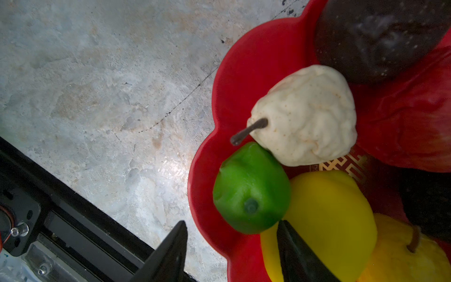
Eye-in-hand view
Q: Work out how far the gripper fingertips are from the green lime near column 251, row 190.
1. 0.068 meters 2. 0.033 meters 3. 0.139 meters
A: 2
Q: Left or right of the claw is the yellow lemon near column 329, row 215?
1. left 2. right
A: 2
